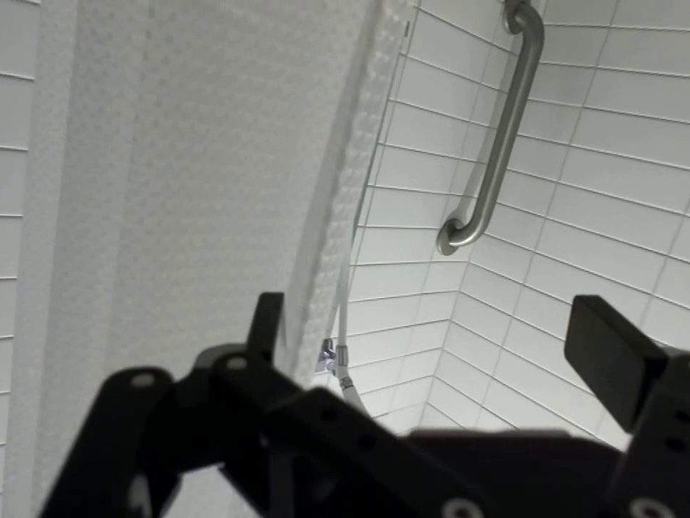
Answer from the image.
Q1. Please compute the straight-line distance between the spot at <451, 308> and the spot at <569, 348>. In cm, please. Answer in a sentence.
A1. The distance is about 106.3 cm.

Q2. How far do you reckon the spot at <450, 90> is from the metal grab bar near <506, 129>? In cm, please. Answer in a sentence.
A2. I'd say 14.8 cm.

Q3. When you look at this photo, can you tell me which of the two, the metal grab bar near <506, 129> or the spot at <451, 308>, is positioned farther away from the camera that took it? Answer in a sentence.
A3. That would be the spot at <451, 308>.

Q4. Range to the spot at <569, 348>? In cm, please. Answer in a sentence.
A4. The spot at <569, 348> sits about 16.4 cm away.

Q5. What's the spatial distance between the spot at <465, 372> and the spot at <573, 168>? In cm, please. Answer in a sentence.
A5. They're about 49.6 cm apart.

